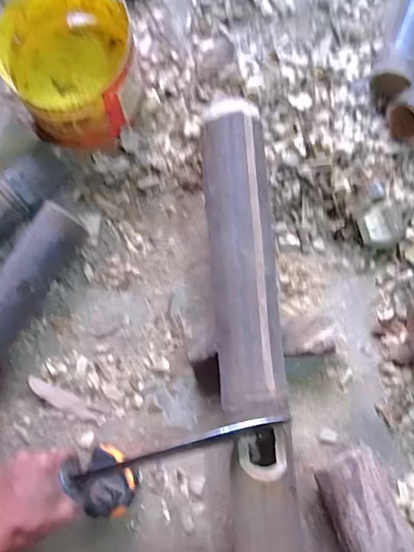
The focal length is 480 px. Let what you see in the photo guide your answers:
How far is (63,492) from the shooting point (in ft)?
1.418

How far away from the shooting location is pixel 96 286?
56.5 centimetres

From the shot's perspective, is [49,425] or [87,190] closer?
[49,425]

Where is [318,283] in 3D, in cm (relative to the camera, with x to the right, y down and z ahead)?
(12.9, 1.1, 56.4)

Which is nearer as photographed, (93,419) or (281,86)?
(93,419)

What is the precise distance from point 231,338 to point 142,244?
0.178m

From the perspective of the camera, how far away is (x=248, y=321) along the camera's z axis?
46.7 centimetres

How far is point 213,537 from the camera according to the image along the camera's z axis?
1.643 feet

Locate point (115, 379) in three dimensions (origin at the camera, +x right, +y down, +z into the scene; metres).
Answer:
(-0.107, 0.121, 0.544)

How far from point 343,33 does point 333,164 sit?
0.605 feet

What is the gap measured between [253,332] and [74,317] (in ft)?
0.739

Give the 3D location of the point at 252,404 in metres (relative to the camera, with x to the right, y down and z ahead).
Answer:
(0.043, 0.124, 0.448)

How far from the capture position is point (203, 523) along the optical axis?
0.504 metres

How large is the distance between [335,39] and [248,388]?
17.52 inches

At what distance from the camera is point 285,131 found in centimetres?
58.6

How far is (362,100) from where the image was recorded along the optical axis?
60.1 cm

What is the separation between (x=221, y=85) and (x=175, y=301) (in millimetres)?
265

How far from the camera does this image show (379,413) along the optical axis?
0.529 m

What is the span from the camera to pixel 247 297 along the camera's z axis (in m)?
0.469

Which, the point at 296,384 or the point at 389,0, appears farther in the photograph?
the point at 389,0

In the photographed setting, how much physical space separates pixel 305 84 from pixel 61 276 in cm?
37.0
